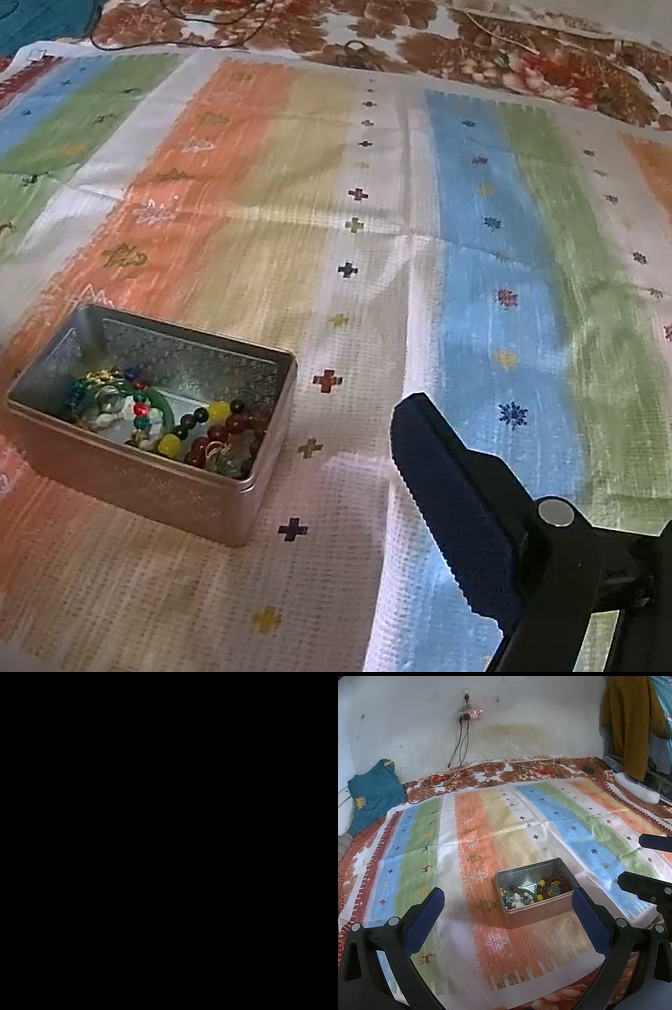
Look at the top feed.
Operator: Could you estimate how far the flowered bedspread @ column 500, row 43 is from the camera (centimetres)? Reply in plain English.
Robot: Its depth is about 85.2 centimetres.
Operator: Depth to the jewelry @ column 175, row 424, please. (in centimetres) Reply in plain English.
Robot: Roughly 32.7 centimetres.
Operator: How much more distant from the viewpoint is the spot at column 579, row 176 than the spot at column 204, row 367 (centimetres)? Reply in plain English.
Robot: Roughly 30.4 centimetres.
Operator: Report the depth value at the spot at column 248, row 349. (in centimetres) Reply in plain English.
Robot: The camera is 30.1 centimetres from the spot at column 248, row 349.
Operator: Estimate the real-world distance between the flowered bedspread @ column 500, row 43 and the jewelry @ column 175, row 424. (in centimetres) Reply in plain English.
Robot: Approximately 89.2 centimetres.
